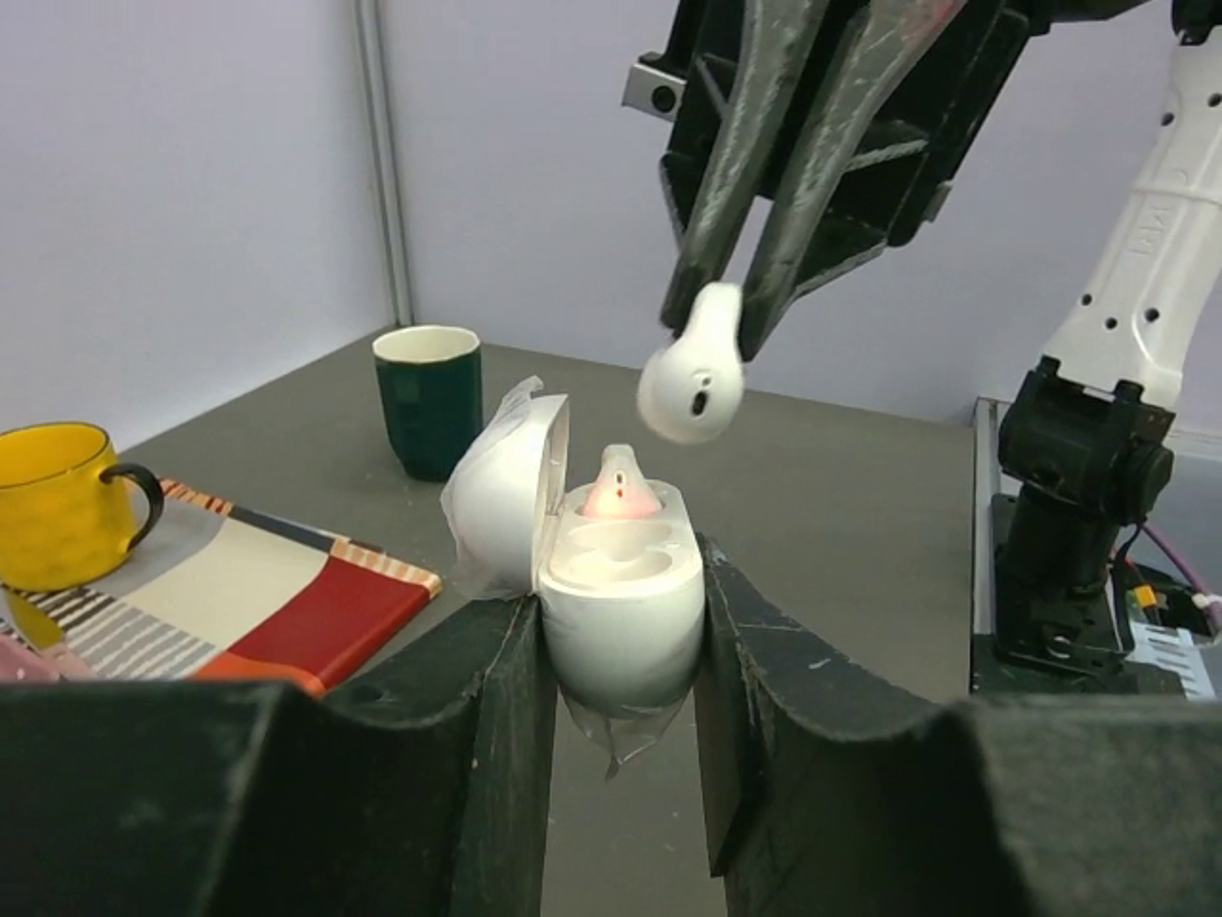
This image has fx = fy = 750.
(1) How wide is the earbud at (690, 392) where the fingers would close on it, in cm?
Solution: 1.3 cm.
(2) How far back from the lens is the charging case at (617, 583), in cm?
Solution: 10.1 cm.
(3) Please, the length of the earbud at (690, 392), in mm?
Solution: 20 mm.
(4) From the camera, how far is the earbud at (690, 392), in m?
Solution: 0.102 m.
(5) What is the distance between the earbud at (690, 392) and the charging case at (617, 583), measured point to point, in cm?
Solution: 2.8 cm.
